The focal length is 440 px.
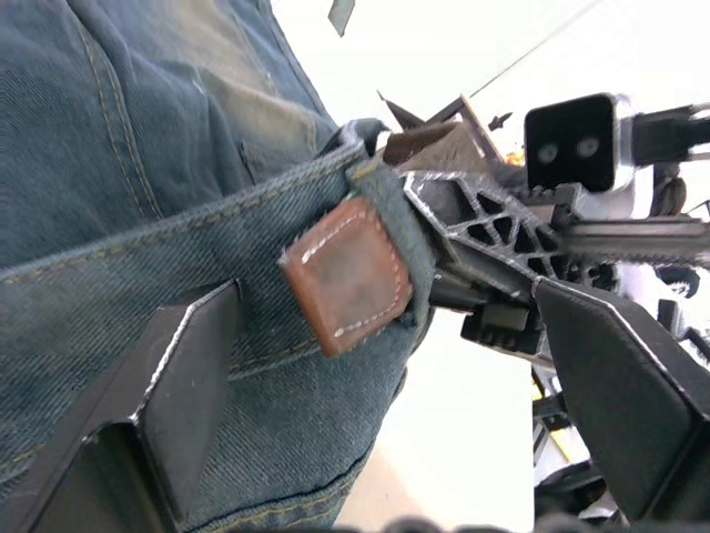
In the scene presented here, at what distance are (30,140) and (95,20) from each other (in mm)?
93

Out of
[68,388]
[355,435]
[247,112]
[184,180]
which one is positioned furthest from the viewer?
[247,112]

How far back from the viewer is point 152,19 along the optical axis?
0.25m

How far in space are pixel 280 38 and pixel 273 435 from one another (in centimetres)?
39.1

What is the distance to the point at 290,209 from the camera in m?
0.11

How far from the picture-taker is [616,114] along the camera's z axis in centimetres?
17.3

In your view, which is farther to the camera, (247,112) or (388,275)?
(247,112)

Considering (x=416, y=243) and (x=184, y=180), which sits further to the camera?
(x=184, y=180)

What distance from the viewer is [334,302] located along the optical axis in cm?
10.5

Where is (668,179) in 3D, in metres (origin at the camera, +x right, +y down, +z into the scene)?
(0.135, -0.036, 0.187)

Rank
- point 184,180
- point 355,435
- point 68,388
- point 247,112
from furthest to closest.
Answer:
point 247,112 > point 184,180 > point 355,435 > point 68,388

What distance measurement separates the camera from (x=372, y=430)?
133 mm

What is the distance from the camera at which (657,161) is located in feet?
0.57

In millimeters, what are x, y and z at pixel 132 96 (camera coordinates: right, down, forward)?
(-95, -72, 188)

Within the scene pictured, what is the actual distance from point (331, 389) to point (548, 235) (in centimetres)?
8.3

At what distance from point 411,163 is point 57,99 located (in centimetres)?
12.9

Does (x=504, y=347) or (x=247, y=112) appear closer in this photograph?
(x=504, y=347)

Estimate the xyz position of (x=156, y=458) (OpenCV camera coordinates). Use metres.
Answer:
(-0.028, 0.027, 0.062)

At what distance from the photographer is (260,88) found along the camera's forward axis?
32.1cm

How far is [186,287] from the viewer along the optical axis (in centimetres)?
9.7

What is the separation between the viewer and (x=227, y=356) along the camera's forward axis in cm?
9.1

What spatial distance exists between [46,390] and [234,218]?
0.06 m

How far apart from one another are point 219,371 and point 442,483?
200 millimetres
